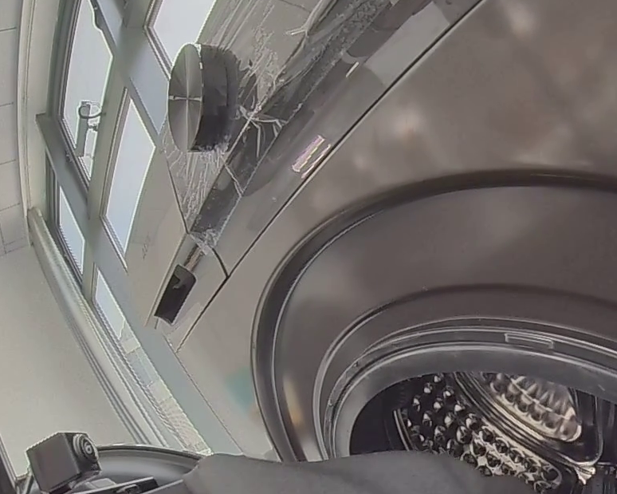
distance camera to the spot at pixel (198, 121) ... 22.0 cm
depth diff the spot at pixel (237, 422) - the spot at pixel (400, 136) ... 25.0 cm
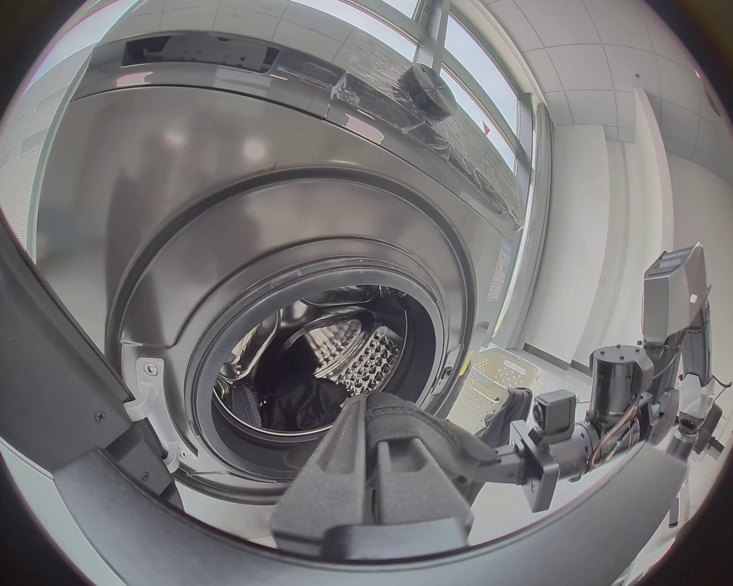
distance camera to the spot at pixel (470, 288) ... 26.7 cm
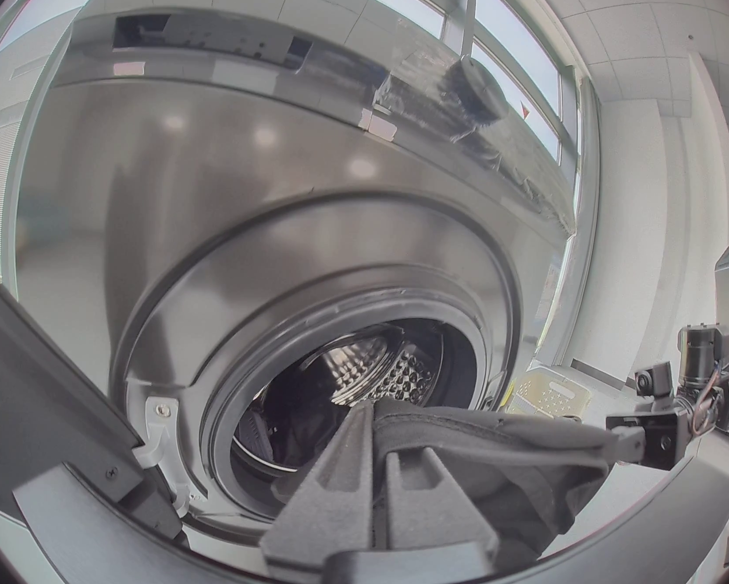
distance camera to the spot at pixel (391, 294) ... 16.5 cm
